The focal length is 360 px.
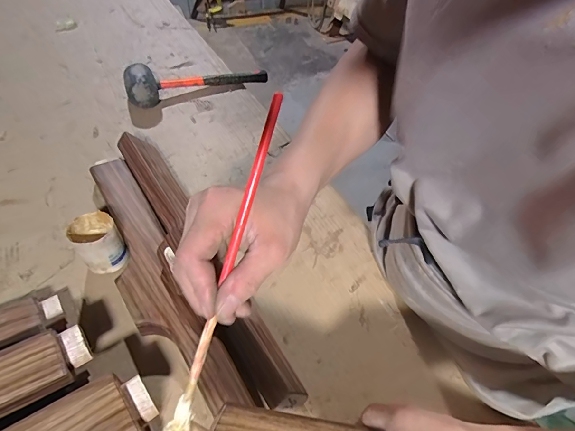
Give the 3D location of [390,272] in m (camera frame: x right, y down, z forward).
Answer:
(0.149, 0.082, 0.516)

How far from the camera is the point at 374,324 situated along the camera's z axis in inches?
19.92

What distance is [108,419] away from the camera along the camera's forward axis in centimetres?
34.8

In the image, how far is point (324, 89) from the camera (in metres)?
0.381

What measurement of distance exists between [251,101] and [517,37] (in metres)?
0.775

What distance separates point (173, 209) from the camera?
22.08 inches

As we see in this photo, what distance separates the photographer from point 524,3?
0.176 metres

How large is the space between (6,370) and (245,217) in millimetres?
337

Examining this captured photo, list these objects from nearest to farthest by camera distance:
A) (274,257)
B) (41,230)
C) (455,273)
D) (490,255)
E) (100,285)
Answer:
1. (274,257)
2. (490,255)
3. (455,273)
4. (100,285)
5. (41,230)

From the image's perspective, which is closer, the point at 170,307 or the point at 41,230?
the point at 170,307

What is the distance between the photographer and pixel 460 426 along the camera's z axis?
0.264 meters

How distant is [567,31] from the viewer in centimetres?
17.0

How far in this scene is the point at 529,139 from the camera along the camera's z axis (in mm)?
234

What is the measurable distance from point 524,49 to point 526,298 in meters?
0.219

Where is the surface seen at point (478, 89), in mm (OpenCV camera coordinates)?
(124, -81, 231)

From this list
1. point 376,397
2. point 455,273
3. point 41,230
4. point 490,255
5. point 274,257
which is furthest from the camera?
point 41,230

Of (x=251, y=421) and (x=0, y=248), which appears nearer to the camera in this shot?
(x=251, y=421)

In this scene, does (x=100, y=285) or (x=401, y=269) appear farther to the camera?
(x=100, y=285)

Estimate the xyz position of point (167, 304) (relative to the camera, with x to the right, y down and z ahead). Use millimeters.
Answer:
(-159, 117, 473)

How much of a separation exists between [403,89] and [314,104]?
0.099m

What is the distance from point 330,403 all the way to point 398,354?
0.109m

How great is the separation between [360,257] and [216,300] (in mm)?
378

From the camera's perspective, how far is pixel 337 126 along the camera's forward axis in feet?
1.164
